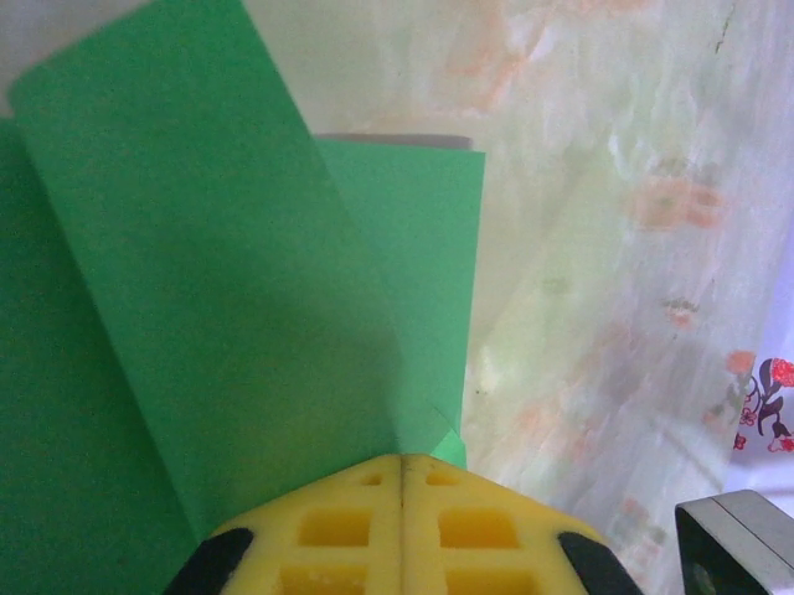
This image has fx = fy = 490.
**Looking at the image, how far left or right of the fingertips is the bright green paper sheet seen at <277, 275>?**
It comes to 1.7 centimeters left.

